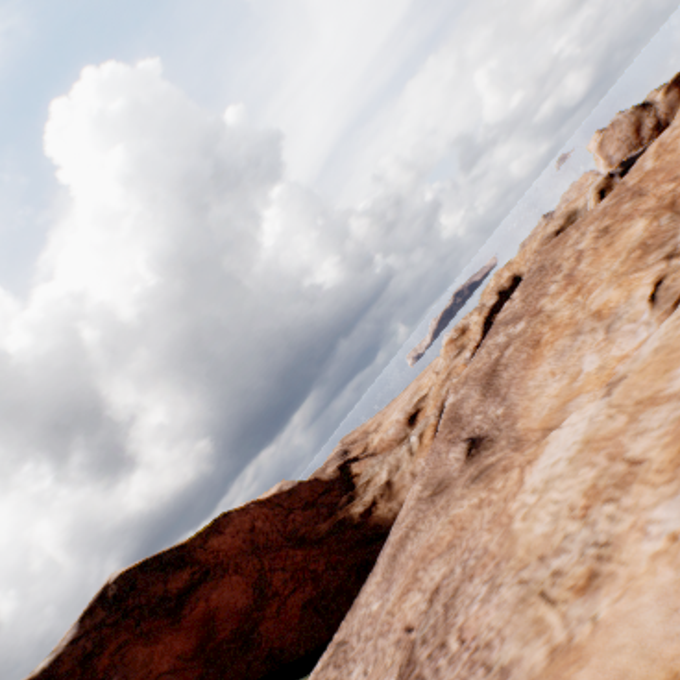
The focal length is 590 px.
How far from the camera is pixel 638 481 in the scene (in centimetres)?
683

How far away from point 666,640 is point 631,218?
1919cm

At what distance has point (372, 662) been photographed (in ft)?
31.8

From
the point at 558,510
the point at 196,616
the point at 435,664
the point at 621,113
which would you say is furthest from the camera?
the point at 621,113

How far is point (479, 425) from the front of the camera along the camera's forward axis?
681 inches

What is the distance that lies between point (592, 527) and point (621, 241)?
1567 centimetres

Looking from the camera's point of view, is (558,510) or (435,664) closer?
(435,664)

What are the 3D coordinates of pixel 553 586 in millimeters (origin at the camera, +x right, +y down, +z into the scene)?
(2385, 2796, 6658)

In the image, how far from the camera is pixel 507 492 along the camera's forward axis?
10307 mm

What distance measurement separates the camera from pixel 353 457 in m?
41.6

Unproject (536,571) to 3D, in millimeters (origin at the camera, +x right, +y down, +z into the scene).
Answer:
(2386, 2855, 7227)

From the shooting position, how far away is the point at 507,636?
21.5 ft

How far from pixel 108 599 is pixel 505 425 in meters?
19.4

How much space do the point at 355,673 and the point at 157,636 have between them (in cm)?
1730

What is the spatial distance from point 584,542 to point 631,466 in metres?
1.10

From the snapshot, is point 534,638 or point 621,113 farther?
point 621,113

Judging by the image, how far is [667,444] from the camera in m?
6.92

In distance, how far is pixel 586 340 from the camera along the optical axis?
16.2m

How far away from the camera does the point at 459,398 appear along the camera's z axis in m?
20.1

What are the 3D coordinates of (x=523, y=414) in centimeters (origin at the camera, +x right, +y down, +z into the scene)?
(479, 202, 1574)

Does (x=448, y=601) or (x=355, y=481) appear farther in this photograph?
(x=355, y=481)

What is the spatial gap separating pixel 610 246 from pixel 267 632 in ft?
66.6

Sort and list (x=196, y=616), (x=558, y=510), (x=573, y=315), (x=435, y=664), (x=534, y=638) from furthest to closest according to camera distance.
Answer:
(x=196, y=616), (x=573, y=315), (x=558, y=510), (x=435, y=664), (x=534, y=638)
